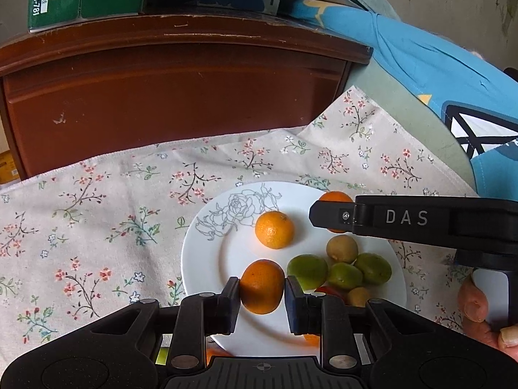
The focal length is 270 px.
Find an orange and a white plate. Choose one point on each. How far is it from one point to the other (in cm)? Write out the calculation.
Orange: pixel (275, 228), depth ≈ 22.2 cm
White plate: pixel (220, 243), depth ≈ 22.4 cm
Difference across the image ≈ 4.7 cm
Depth difference = 22.4 - 22.2 = 0.2 cm
Total distance = √(difference across the image² + depth difference²) = √(4.7² + 0.2²) = 4.7 cm
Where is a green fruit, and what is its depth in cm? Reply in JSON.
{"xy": [377, 271], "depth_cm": 21.5}
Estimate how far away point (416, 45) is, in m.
0.25
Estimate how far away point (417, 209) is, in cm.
9.2
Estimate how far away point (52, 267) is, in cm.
17.4
